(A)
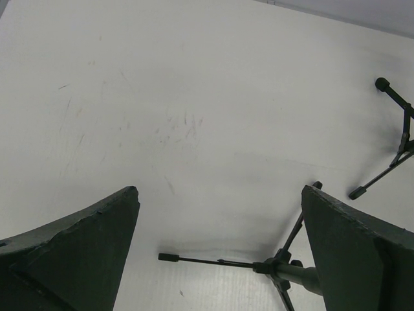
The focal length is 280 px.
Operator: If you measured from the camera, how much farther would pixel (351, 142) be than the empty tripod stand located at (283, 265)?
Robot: Close to 103 mm.
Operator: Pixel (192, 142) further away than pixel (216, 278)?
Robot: Yes
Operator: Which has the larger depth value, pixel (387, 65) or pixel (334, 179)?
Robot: Farther: pixel (387, 65)
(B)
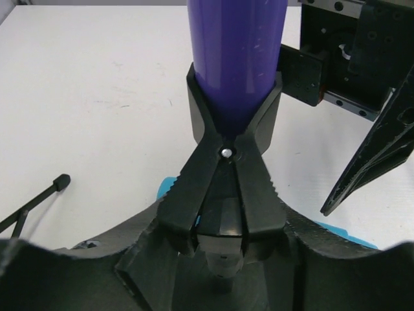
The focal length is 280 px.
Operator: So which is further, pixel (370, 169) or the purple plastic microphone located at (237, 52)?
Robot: Pixel (370, 169) is further.
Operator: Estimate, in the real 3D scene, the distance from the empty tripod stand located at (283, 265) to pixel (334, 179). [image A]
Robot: It comes to 149 mm.
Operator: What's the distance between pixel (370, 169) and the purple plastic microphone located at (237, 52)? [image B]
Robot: Close to 142 mm.
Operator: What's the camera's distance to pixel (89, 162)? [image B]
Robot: Somewhere near 368 mm.
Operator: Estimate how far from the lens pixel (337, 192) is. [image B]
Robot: The depth is 177 mm.
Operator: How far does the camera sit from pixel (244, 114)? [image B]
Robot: Looks like 123 mm.
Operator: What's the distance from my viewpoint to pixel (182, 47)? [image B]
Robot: Roughly 501 mm from the viewpoint.
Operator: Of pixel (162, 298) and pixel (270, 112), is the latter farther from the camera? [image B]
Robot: Yes
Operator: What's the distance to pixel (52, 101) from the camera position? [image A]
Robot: Roughly 373 mm.
